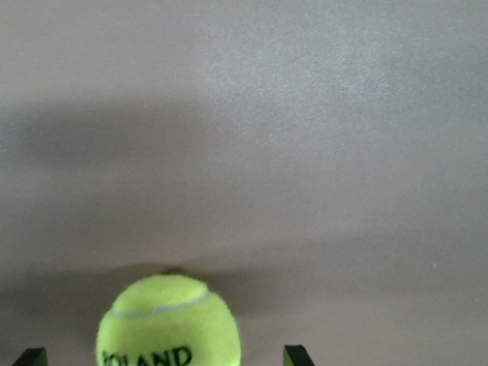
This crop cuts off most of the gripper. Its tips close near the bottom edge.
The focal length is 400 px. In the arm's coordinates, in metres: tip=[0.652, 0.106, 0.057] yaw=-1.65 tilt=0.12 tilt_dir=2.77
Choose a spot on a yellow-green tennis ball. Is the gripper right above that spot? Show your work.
Yellow-green tennis ball: at (168, 343)
Going straight down, the gripper lands at: (166, 354)
Gap right in the picture ≈ 0.001 m
Gap up in the picture ≈ 0.004 m
Picture right, in the arm's axes = (cos(yaw), sin(yaw)) = (cos(-1.65), sin(-1.65)) = (-0.079, -0.997)
Picture up, in the arm's axes = (-sin(yaw), cos(yaw)) = (0.997, -0.079)
Move = gap right × picture right + gap up × picture up = 0.001 × (-0.079, -0.997) + 0.004 × (0.997, -0.079) = (0.004, -0.001) m
New position = tip + move = (0.652, 0.106) + (0.004, -0.001) = (0.656, 0.105) m
Distance to move = √(0.004² + (-0.001)²) = 0.004 m
Lined up (within 0.02 m)? 0.004 < 0.02, so yes
